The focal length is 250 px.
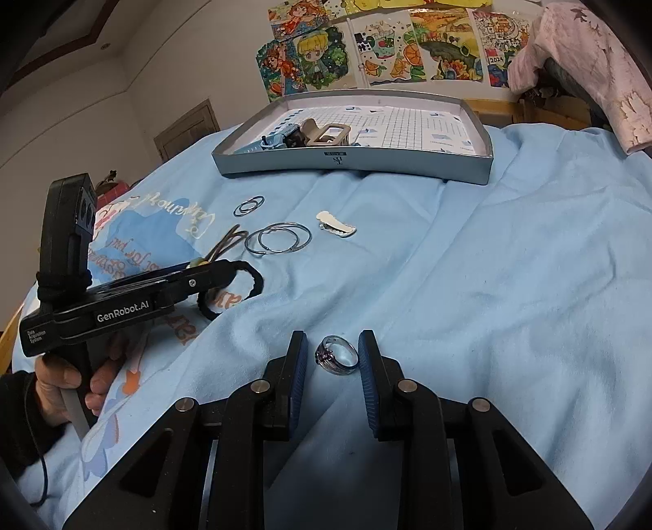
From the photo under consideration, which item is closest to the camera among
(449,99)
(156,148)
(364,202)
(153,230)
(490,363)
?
(490,363)

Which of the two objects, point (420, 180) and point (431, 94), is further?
point (431, 94)

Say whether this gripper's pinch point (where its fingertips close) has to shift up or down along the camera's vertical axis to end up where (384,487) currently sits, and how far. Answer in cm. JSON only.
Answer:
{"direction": "down", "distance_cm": 4.5}

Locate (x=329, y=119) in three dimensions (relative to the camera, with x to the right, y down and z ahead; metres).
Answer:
(0.002, -0.251, 0.350)

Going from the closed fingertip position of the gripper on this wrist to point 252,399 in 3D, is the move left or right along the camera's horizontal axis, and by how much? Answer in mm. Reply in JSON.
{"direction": "left", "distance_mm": 25}

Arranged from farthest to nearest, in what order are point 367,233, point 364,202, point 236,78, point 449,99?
point 236,78, point 449,99, point 364,202, point 367,233

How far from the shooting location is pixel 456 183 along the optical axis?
0.219m

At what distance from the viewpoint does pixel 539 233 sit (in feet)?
0.371

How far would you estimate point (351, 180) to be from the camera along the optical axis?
0.252 meters

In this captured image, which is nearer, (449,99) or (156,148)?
(449,99)

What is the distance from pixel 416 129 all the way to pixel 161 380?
0.387 meters

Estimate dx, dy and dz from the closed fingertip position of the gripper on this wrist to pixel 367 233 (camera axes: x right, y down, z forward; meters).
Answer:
(0.027, -0.066, 0.046)

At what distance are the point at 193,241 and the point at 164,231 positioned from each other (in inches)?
2.41

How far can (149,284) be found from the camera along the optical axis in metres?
0.118

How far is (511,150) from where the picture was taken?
228 mm

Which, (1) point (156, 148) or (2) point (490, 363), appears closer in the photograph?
(2) point (490, 363)

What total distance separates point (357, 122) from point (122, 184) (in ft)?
7.294

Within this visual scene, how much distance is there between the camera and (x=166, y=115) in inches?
55.64

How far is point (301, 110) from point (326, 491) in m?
0.533

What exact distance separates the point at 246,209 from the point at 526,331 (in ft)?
0.864

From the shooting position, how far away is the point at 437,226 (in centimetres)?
16.2

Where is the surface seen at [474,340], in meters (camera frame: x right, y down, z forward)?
(0.065, 0.029, 0.097)

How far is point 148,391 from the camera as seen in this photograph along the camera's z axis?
0.319ft

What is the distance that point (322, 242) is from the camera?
7.18 inches

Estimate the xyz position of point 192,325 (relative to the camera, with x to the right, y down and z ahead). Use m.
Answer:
(-0.092, 0.034, 0.151)

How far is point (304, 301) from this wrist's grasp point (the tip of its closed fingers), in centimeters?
2.7

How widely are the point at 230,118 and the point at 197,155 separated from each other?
4.010 ft
